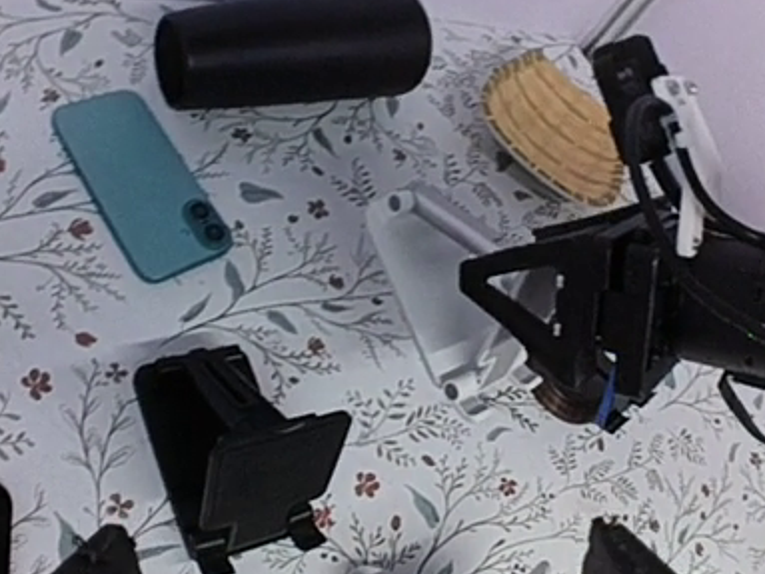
Would you disagree or agree that, from the camera's view, the teal phone is not on the gripper's left?
disagree

Assuming grippers parked at each side edge of the image and the closer one picks things up, will the left gripper pick up the teal phone?
yes

